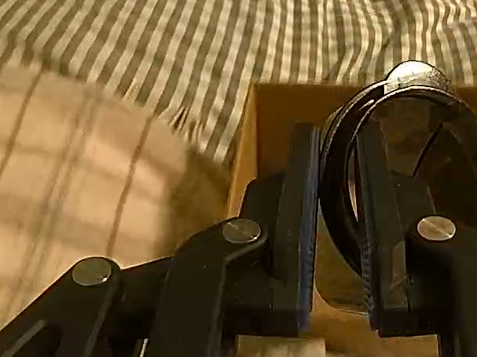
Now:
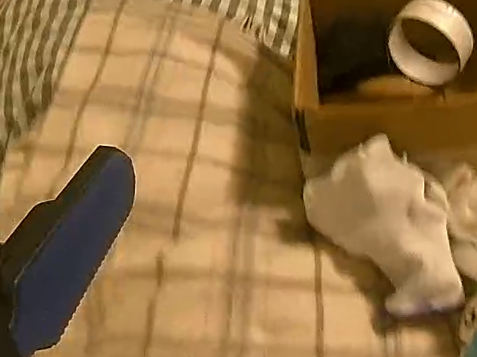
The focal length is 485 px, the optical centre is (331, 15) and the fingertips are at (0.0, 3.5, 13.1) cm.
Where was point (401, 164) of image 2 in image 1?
out of view
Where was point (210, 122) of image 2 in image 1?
[120, 254]
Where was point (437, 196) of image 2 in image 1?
out of view
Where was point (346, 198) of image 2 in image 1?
out of view
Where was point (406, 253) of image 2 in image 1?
out of view
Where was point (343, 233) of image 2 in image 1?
out of view
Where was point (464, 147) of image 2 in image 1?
[410, 343]
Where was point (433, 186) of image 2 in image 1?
out of view
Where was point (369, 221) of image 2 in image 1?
out of view
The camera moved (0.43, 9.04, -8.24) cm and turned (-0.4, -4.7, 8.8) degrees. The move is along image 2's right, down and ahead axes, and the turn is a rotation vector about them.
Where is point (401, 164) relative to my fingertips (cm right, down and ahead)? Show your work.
In image 1: out of view, so can't triangulate
Depth by eye ≈ 28.6 cm
Right of the camera ≈ 4.3 cm
Down from the camera ≈ 9.2 cm
Offset = (right, down, depth) - fingertips = (4.3, 9.2, 28.6) - (0.0, 3.5, 13.1) = (4.3, 5.7, 15.5) cm
Is that point where the fingertips would close? no
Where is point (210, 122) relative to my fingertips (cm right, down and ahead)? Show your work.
In image 1: (120, 254)
Lens distortion: too large to triangulate
Depth by eye ≈ 35.7 cm
Right of the camera ≈ -9.3 cm
Down from the camera ≈ 8.2 cm
Offset = (right, down, depth) - fingertips = (-9.3, 8.2, 35.7) - (0.0, 3.5, 13.1) = (-9.3, 4.7, 22.6) cm
Is that point where the fingertips would close? no
